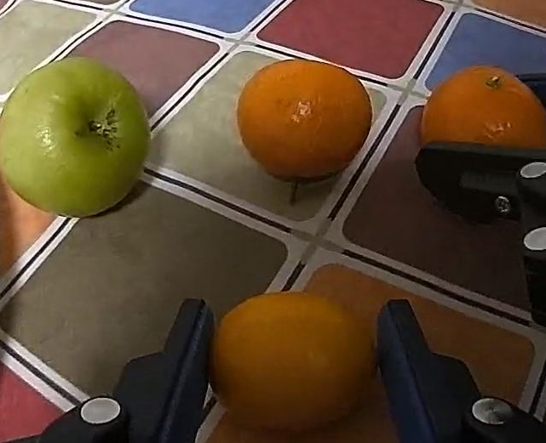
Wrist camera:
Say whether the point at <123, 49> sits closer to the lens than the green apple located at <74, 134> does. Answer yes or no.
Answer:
No
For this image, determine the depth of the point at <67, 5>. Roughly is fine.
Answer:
Around 10 inches
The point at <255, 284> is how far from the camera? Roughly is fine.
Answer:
Around 6 inches
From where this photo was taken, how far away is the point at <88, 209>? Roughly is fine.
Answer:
Around 6 inches
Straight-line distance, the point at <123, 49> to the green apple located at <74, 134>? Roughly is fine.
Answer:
Around 4 inches
